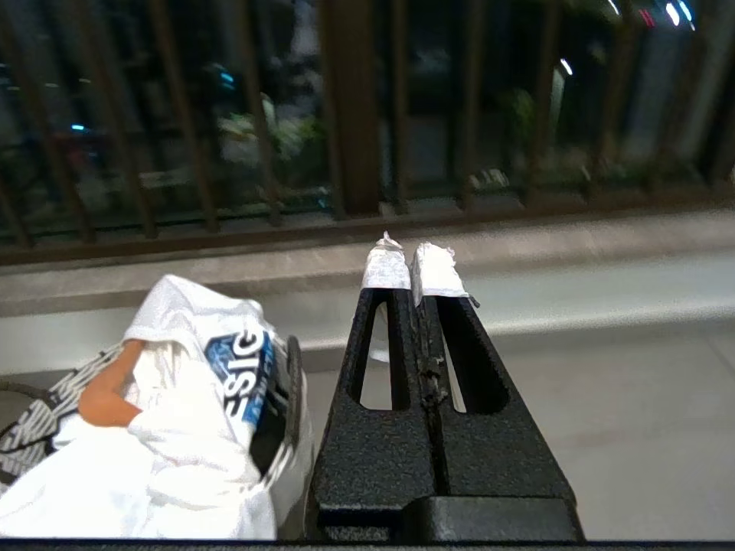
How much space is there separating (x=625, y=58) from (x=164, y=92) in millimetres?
788

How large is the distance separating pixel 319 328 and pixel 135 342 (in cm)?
40.4

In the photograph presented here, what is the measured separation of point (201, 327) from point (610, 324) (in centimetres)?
79.6

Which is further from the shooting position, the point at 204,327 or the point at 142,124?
the point at 142,124

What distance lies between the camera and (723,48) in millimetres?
871

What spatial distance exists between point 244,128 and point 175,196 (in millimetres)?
198

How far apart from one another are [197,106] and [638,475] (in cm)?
97.5

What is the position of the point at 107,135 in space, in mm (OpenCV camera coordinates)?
(-467, -253, 890)

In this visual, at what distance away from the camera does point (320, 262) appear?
0.94 m

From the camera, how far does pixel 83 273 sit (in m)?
0.97

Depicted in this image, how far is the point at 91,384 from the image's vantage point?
631 mm

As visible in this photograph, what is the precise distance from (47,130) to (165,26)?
288mm

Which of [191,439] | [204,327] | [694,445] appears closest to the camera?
[191,439]

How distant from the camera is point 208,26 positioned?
0.80 m

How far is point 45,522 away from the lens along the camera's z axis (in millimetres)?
499

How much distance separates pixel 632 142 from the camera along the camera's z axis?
94.7 cm

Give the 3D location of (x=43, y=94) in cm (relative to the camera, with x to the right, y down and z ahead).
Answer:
(-55.4, -31.0, 84.4)

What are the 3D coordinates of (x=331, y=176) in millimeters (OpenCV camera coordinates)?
(-67, -186, 932)

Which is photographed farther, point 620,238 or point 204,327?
point 620,238

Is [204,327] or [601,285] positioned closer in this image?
[204,327]

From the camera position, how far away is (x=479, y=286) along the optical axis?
0.97 m

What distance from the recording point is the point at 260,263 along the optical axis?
3.141 feet

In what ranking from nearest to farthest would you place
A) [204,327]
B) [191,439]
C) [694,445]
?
[191,439] → [204,327] → [694,445]
